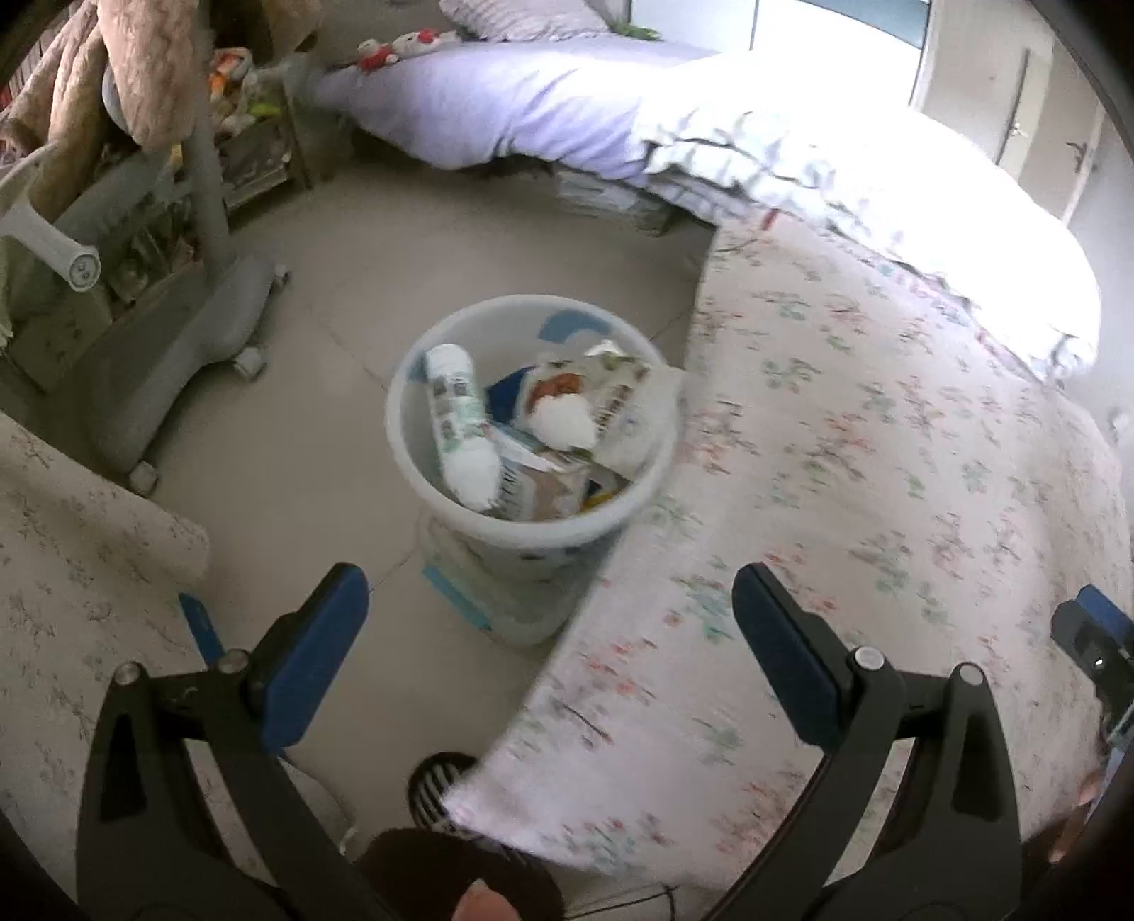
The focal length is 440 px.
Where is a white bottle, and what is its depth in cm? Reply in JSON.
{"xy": [470, 458], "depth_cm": 25.3}
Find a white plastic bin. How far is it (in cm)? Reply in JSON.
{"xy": [505, 334], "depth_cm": 32.9}
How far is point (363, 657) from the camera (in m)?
0.447
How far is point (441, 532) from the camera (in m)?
0.402
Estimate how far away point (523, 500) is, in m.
0.265
